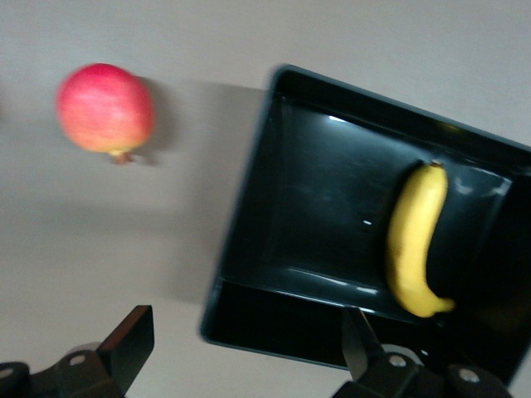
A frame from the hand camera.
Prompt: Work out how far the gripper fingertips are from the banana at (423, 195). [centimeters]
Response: About 25.2 centimeters from the banana at (423, 195).

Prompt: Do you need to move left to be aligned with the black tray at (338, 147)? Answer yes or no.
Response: No

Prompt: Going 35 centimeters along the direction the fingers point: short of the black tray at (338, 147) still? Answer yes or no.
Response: No

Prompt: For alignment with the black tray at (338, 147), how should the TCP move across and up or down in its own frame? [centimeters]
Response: Shift 8.6 centimeters to the right and 10.6 centimeters up.

